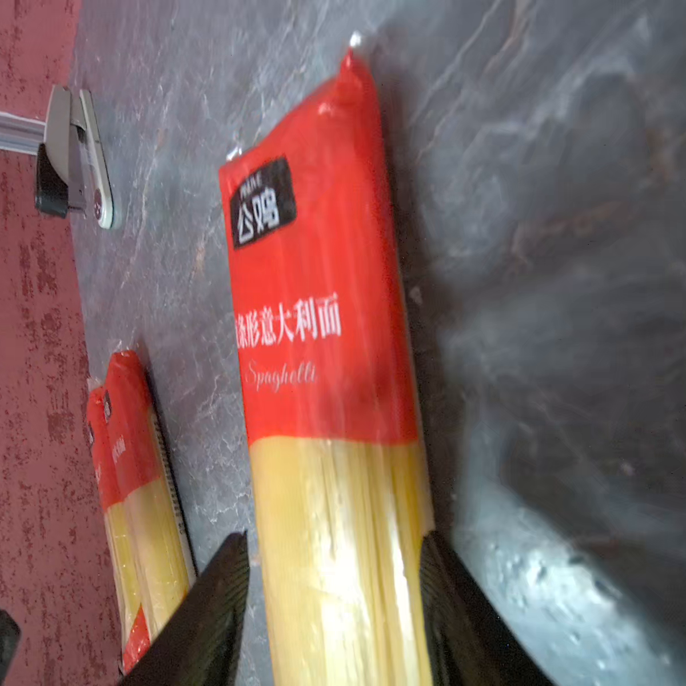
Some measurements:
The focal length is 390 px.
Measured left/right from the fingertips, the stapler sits 250 mm left.
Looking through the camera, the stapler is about 381 mm away.
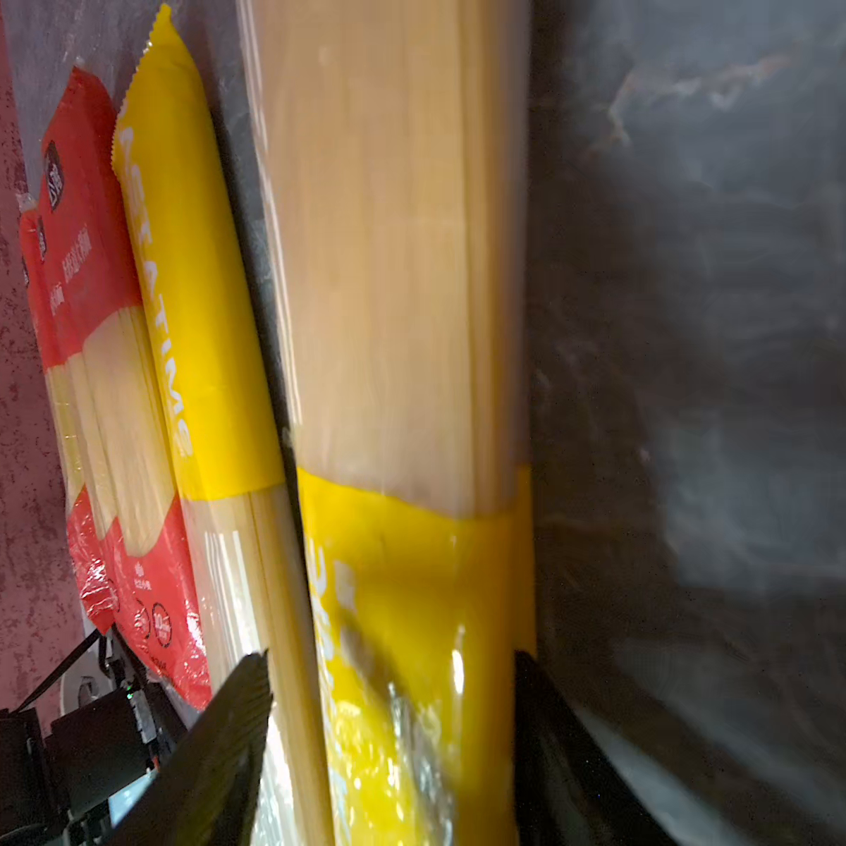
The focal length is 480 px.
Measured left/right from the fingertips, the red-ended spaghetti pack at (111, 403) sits 135 mm left.
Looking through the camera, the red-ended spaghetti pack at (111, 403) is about 246 mm away.
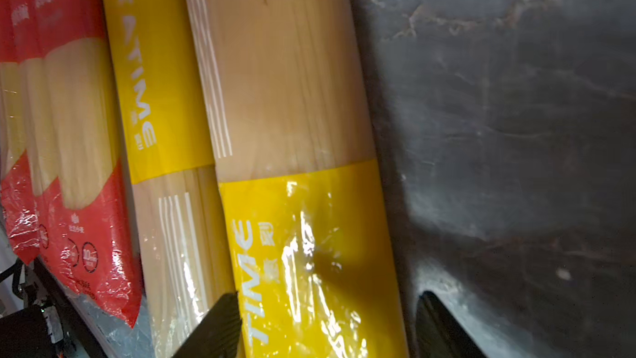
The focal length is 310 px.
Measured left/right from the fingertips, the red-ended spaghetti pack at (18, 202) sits 299 mm left.
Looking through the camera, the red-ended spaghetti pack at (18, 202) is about 307 mm away.
